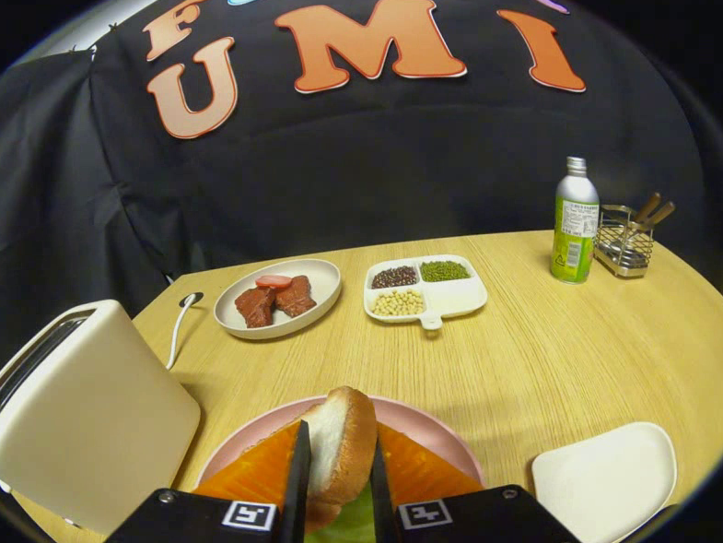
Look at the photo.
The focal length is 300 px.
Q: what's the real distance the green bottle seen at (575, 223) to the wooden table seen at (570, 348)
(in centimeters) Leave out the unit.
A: 19.0
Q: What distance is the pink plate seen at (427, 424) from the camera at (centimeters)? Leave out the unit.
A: 19.1
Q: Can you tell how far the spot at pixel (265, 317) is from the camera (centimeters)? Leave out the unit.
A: 39.9
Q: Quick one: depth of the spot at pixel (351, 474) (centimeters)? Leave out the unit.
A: 8.6
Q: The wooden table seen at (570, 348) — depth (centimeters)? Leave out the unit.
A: 26.5
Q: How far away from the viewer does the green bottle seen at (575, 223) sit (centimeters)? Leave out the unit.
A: 32.9
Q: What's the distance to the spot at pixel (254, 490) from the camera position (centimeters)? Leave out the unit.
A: 6.8
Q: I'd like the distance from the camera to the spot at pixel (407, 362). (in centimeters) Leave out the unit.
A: 30.3
